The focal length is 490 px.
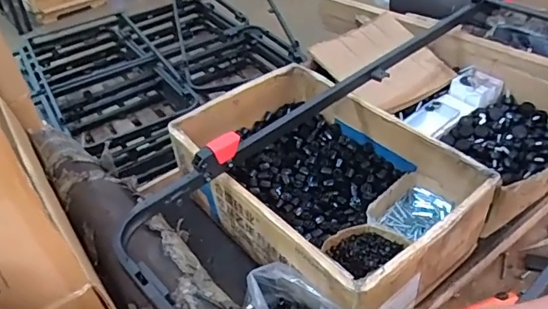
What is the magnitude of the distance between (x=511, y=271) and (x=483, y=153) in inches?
9.15

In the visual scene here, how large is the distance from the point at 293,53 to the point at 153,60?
61.7cm

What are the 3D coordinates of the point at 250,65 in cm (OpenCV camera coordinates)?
(-11.7, -43.4, 240.0)

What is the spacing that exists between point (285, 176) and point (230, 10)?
1749 millimetres

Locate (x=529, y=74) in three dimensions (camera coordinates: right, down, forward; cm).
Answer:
(54.5, -17.0, 105.5)

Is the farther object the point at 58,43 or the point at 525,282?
the point at 58,43

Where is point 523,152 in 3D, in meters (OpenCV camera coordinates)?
(0.492, -0.004, 0.972)

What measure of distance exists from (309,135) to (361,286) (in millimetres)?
473

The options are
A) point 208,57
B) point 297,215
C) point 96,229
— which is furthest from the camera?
point 208,57

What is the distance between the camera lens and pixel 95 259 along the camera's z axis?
0.747m

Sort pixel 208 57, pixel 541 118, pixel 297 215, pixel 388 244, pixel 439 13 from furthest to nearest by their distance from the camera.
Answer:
pixel 208 57, pixel 439 13, pixel 541 118, pixel 297 215, pixel 388 244

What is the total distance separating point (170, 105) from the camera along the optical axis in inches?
84.44

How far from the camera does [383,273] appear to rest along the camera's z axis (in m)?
0.670

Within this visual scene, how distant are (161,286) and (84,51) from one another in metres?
2.196

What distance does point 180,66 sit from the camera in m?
2.102

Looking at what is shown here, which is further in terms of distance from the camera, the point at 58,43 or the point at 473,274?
the point at 58,43

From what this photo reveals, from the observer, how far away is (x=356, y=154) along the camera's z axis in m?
1.016

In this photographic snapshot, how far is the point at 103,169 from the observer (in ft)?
2.938

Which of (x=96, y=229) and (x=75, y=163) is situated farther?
(x=75, y=163)

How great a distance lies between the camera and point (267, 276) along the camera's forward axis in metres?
0.750

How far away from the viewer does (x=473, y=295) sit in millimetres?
881

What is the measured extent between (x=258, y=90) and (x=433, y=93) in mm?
397

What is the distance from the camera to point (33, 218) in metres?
0.494
